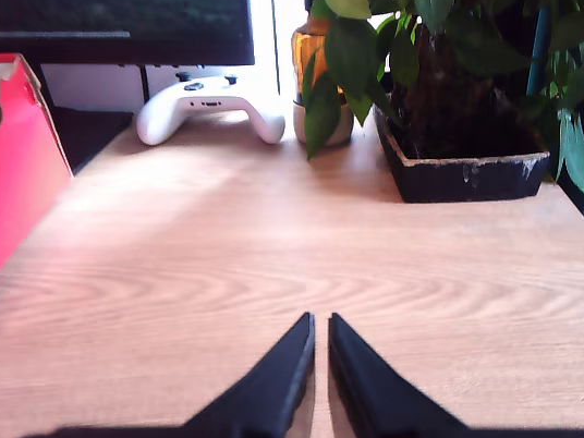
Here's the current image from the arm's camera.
I'd like the distance from the camera to the glossy white game controller near 208,106. (in cm) Format: JSON -> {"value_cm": 54.7}
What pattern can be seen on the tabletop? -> Wavy wood grain
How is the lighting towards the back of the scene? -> Bright light comes from behind, leaving the plant and the screen rather dark.
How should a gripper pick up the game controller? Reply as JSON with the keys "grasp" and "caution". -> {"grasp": "close gently around one of the hand grips", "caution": "avoid pressing the thumbsticks and buttons"}
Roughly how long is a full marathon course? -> About 42.2 kilometres
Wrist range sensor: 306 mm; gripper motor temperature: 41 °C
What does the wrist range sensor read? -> 306 mm
